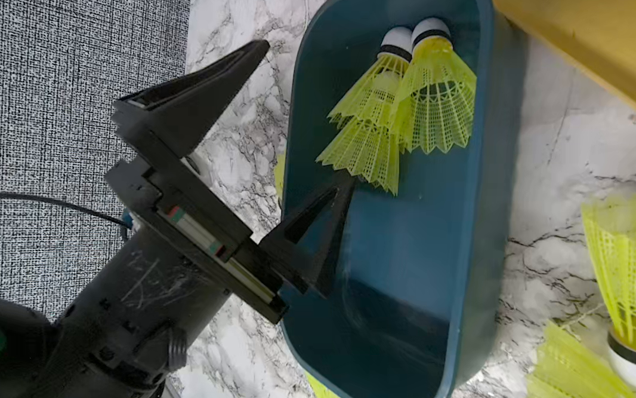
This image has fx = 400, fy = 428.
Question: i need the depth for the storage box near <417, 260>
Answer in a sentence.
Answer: The depth is 0.288 m.

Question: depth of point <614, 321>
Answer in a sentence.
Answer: Point <614, 321> sits about 0.169 m away.

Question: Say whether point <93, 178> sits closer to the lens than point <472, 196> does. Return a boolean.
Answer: false

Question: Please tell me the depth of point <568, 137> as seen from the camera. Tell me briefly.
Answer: Approximately 0.210 m.

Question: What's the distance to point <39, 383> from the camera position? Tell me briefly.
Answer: Maybe 0.153 m.

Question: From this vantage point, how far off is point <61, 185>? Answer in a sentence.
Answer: Its depth is about 0.692 m.

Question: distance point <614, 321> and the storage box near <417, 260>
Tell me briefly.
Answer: About 0.134 m.

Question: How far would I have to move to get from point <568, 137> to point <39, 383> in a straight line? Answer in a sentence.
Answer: They're about 0.262 m apart.

